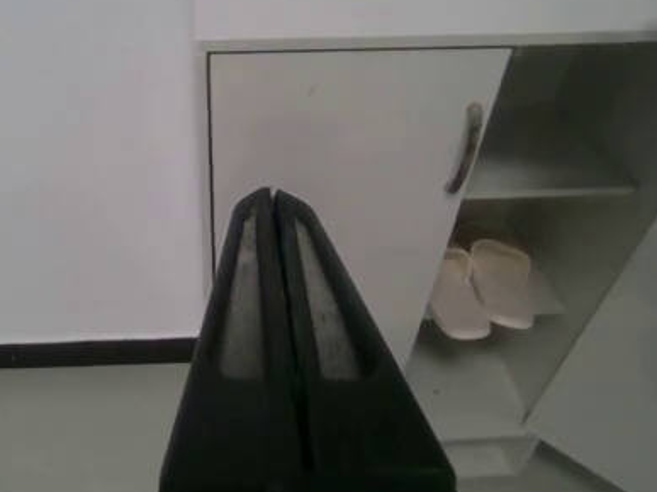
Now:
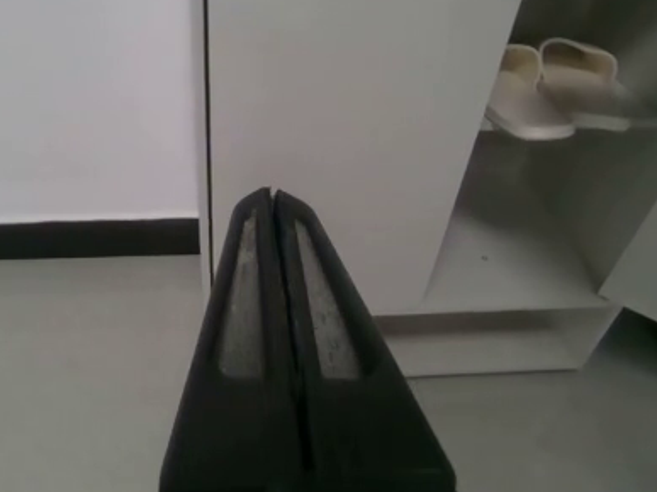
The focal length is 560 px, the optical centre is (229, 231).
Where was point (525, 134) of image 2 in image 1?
[453, 335]
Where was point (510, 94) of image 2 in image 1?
[448, 284]
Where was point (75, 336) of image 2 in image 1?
[109, 441]
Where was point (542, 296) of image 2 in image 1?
[478, 426]
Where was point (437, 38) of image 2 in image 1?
[380, 298]
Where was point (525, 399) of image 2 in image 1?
out of view
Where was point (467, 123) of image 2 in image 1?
[407, 338]
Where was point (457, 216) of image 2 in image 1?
[417, 347]
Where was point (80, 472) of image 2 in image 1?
out of view
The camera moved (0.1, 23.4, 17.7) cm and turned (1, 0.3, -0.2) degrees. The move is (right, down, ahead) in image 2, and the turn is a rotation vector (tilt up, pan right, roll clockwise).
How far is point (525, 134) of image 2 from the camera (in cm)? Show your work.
In image 1: (453, 335)
Lens distortion: small
Without the rotation = (453, 335) rotated by (-1, -0.3, 0.2) degrees = (450, 346)
Shift in y = 346 − 134 = 212 px
Pixels from centre = 346 − 231 = 115 px
Depth = (focal length × move down − pixels from centre × move ahead) / shift = (560 × 23.4 − 115 × 17.7) / 212 = (13104 − 2035.5) / 212 = 11068.5 / 212 = 52.2 cm
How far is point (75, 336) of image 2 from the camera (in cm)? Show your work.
In image 1: (109, 441)
Lens distortion: small
Without the rotation = (109, 441) rotated by (-1, -0.3, 0.2) degrees = (104, 452)
Shift in y = 452 − 336 = 116 px
Pixels from centre = 452 − 231 = 221 px
Depth = (focal length × move down − pixels from centre × move ahead) / shift = (560 × 23.4 − 221 × 17.7) / 116 = (13104 − 3911.7) / 116 = 9192.3 / 116 = 79.2 cm
